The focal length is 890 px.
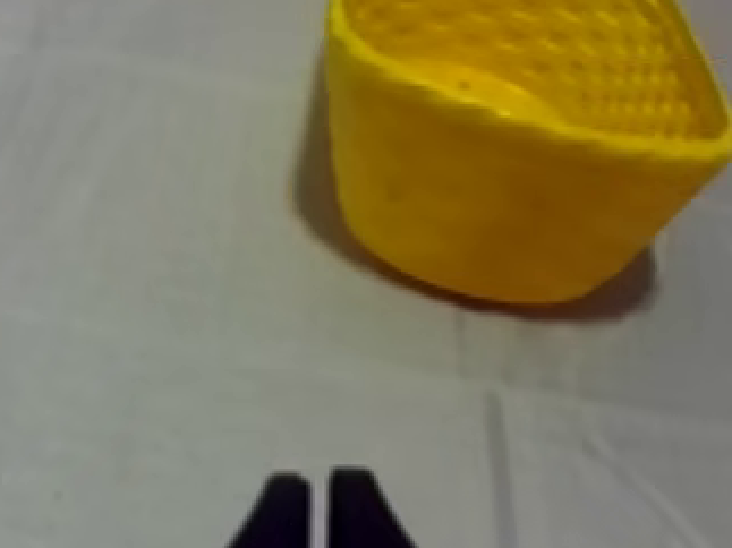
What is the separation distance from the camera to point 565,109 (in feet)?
1.627

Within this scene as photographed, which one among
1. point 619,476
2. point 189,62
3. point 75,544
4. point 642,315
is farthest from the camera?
point 189,62

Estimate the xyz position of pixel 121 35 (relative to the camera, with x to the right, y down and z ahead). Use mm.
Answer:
(-135, -135, 466)

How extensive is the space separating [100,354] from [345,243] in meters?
0.125

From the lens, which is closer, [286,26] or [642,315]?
[642,315]

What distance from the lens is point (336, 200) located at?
0.409m

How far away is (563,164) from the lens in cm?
31.4

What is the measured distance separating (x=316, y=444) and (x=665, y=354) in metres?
0.180

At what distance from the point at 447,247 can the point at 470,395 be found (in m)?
0.060

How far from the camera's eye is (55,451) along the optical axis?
0.925ft

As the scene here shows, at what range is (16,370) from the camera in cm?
30.0

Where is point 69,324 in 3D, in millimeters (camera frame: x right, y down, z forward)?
(-112, 18, 321)

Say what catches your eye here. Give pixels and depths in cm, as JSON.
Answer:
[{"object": "yellow plastic lattice basket", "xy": [495, 193], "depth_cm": 32.8}]

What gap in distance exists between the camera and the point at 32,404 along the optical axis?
292 mm

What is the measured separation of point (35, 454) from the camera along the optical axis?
0.279 m

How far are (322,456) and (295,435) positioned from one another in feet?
0.041

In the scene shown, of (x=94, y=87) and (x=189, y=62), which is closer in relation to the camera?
(x=94, y=87)

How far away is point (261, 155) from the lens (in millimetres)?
420
